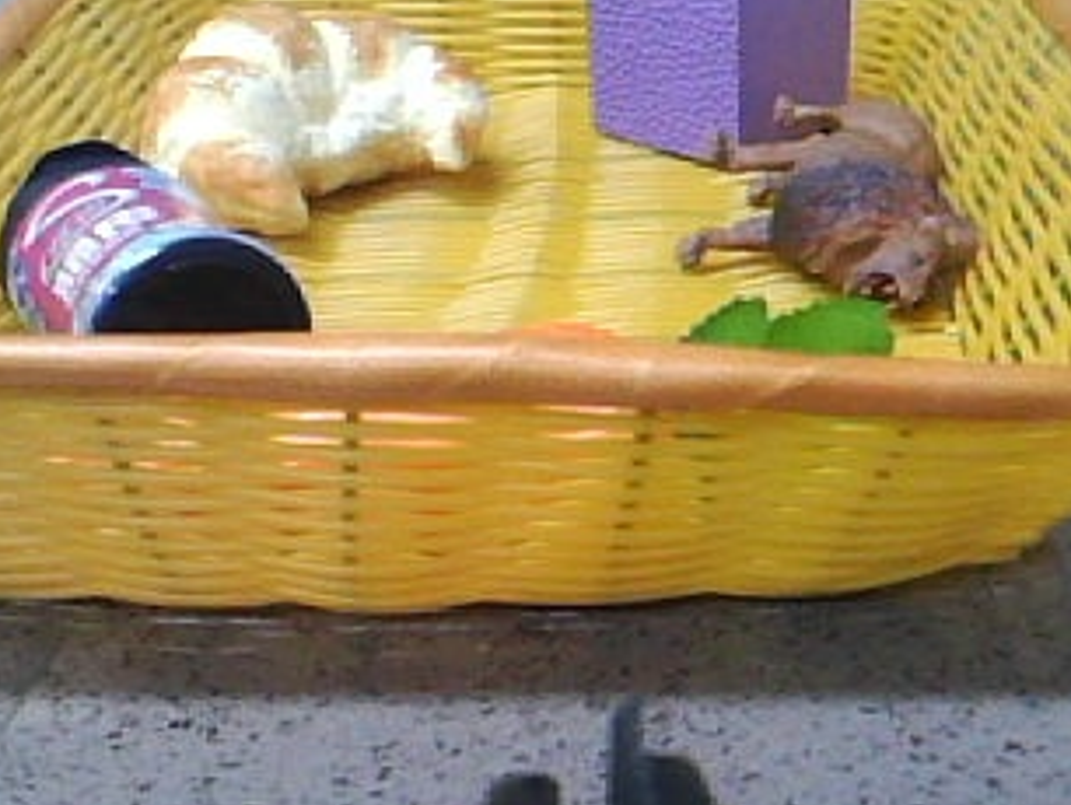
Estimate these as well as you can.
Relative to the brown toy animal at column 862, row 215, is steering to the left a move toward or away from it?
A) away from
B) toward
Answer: A
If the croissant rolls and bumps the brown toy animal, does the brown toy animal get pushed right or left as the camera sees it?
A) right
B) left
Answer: A
